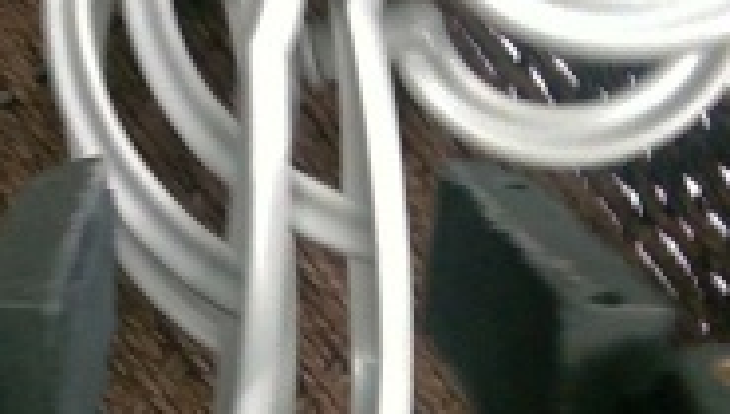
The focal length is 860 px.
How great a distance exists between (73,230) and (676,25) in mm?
98

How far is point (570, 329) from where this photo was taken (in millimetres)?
77

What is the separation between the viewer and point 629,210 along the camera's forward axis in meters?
0.24

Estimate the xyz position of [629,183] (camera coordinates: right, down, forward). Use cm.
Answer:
(6.6, -0.6, 23.7)

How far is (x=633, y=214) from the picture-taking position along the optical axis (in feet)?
0.80

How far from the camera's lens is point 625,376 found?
7.8 centimetres

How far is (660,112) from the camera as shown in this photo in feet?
0.53

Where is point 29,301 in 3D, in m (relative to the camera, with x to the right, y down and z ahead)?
(-0.029, 0.008, 0.071)

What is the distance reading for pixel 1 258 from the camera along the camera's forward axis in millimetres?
78

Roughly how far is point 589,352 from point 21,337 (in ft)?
0.16

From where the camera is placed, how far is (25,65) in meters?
0.20

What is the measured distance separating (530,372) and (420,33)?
0.09m

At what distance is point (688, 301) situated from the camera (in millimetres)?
244

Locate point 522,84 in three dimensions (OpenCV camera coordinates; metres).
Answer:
(0.040, -0.033, 0.239)

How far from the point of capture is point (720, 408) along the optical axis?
0.07 metres

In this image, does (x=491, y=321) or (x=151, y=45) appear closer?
(x=491, y=321)

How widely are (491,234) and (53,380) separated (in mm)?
46

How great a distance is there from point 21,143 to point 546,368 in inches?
6.30

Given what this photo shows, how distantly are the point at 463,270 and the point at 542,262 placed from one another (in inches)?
0.61
